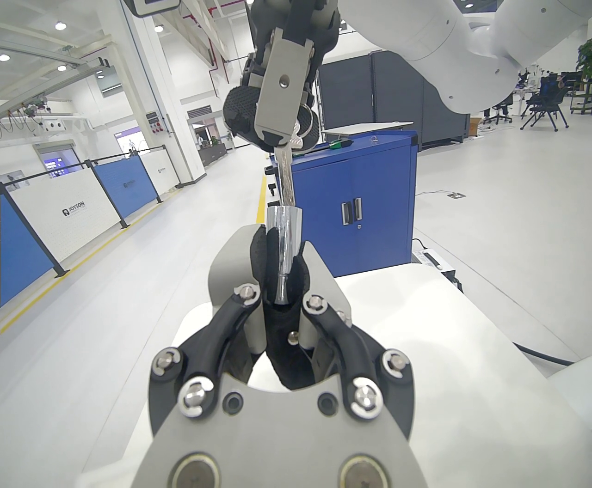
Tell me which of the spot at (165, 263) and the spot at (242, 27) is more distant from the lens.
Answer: spot at (242, 27)
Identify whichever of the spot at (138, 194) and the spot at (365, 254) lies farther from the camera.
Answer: spot at (138, 194)
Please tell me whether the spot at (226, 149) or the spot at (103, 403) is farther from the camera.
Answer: spot at (226, 149)
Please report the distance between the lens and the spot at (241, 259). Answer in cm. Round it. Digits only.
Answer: 10
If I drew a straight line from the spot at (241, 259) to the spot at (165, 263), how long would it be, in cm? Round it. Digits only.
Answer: 245
